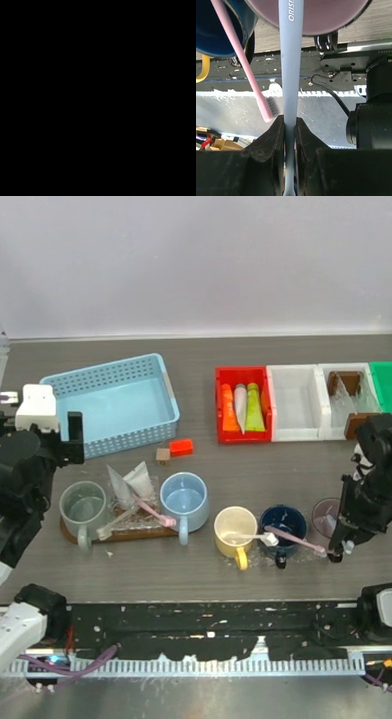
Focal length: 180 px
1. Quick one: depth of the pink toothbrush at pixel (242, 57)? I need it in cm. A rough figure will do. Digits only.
16
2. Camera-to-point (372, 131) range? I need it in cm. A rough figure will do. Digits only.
18
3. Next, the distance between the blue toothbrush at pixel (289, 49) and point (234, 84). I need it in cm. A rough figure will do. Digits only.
36
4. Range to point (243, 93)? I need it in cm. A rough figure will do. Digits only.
45
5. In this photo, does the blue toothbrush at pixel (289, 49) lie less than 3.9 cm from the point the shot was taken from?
No.
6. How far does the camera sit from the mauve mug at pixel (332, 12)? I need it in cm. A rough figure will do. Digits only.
13
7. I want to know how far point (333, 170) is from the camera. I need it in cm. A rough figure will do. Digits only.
3
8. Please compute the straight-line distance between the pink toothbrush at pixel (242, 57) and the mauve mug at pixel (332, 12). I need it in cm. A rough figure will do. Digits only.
9
